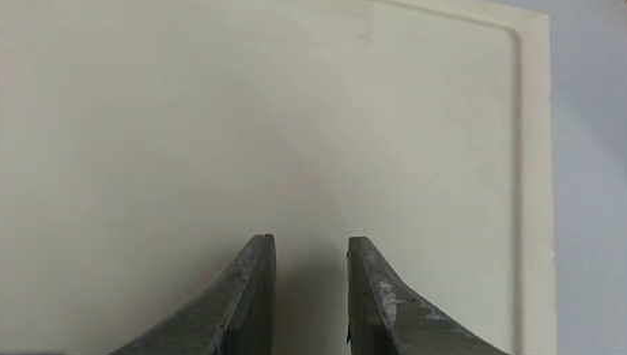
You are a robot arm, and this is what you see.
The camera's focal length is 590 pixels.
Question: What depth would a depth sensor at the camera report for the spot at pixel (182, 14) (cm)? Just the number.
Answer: 17.2

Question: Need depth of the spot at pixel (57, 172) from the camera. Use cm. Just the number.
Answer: 15.0

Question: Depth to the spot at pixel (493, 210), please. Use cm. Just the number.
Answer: 16.8

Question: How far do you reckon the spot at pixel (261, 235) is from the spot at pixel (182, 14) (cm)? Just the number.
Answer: 7.2

